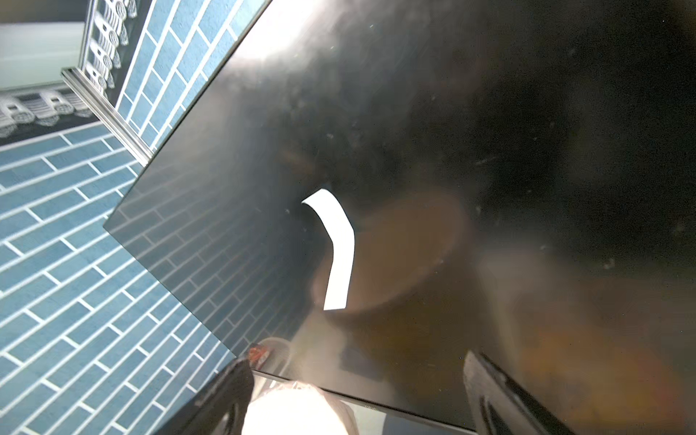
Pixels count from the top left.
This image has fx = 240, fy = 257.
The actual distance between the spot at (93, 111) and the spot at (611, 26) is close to 98.8 cm.
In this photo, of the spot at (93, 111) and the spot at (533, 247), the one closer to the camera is the spot at (533, 247).
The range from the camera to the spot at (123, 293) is 61.4 cm.
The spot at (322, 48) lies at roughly 10.5 cm from the camera.
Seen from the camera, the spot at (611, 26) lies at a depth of 6.9 cm.
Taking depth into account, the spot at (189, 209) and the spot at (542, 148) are 26.5 cm apart.
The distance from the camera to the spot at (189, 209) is 23.2 cm.
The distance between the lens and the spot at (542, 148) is 9.1 cm.
